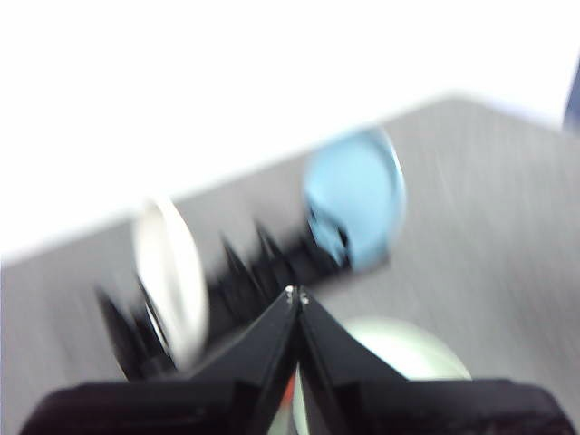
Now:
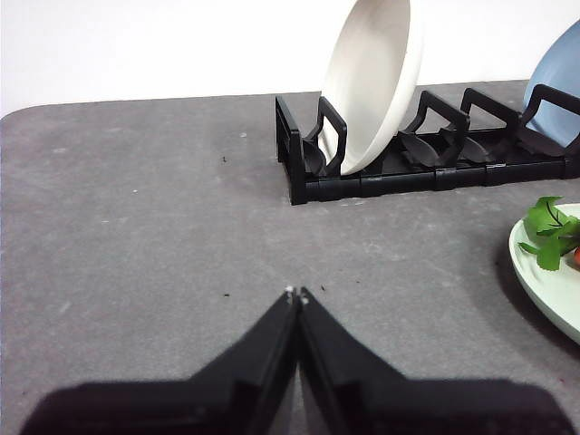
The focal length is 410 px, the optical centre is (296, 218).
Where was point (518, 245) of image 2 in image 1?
hidden
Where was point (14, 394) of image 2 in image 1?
out of view
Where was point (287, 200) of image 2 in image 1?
hidden
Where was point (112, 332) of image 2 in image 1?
out of view
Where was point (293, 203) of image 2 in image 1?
hidden
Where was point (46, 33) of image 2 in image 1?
out of view
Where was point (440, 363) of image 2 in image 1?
out of view
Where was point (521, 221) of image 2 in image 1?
hidden
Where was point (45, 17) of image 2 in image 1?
out of view
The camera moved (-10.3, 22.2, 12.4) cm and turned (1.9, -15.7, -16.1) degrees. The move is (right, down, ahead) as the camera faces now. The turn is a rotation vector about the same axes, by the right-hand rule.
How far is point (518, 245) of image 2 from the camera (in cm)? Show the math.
Match in image 1: hidden, so can't triangulate
Depth ≈ 32.4 cm
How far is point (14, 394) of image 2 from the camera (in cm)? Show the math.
Match in image 1: out of view, so can't triangulate
Depth ≈ 23.9 cm
